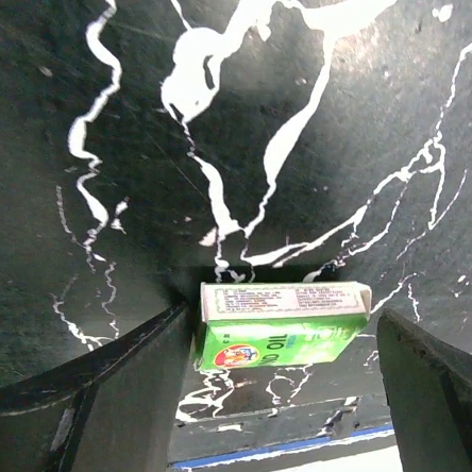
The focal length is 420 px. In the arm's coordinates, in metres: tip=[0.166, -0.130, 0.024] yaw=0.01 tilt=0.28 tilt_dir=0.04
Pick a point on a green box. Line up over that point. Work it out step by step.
Green box: pixel (257, 324)
Where the gripper would land: (281, 311)
Offset right in the picture ≈ -0.011 m
Offset up in the picture ≈ 0.013 m (measured parallel to the ground, though from here the point appears below the landing spot)
Picture right, in the arm's axes = (cos(yaw), sin(yaw)) = (cos(0.01), sin(0.01)) = (1.000, 0.010)
Picture up, in the arm's axes = (-sin(yaw), cos(yaw)) = (-0.010, 1.000)
Move = offset right × picture right + offset up × picture up = -0.011 × (1.000, 0.010) + 0.013 × (-0.010, 1.000) = (-0.011, 0.013) m
Goal = tip + move = (0.166, -0.130) + (-0.011, 0.013) = (0.155, -0.117) m
Length of the move = √((-0.011)² + 0.013²) = 0.017 m
Lined up before moving (within 0.02 m)? 0.017 < 0.02, so yes
